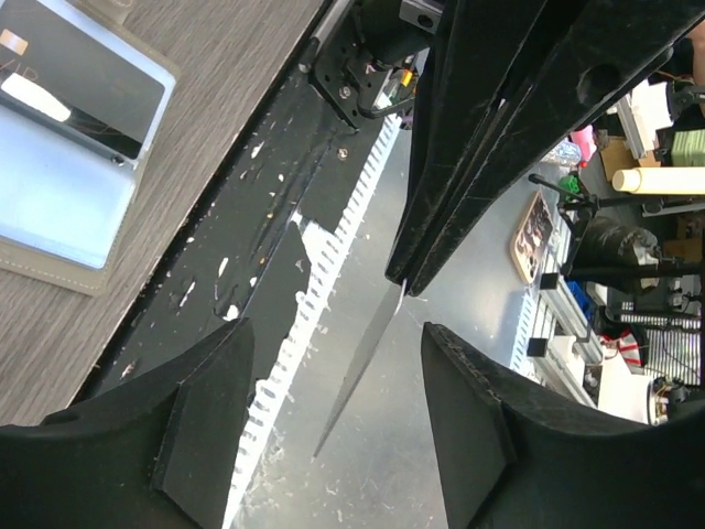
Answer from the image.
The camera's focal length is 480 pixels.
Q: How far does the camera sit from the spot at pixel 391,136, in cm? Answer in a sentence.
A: The distance between the lens and the spot at pixel 391,136 is 48.4 cm.
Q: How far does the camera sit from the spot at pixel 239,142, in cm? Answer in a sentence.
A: The distance between the lens and the spot at pixel 239,142 is 35.4 cm.
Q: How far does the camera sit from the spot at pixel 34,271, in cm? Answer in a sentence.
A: The distance between the lens and the spot at pixel 34,271 is 24.2 cm.
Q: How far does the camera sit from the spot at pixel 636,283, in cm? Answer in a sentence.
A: The distance between the lens and the spot at pixel 636,283 is 331.5 cm.
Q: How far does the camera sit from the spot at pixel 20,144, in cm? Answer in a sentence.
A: The distance between the lens and the spot at pixel 20,144 is 23.6 cm.
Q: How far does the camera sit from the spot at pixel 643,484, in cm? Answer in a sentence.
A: The distance between the lens and the spot at pixel 643,484 is 4.5 cm.
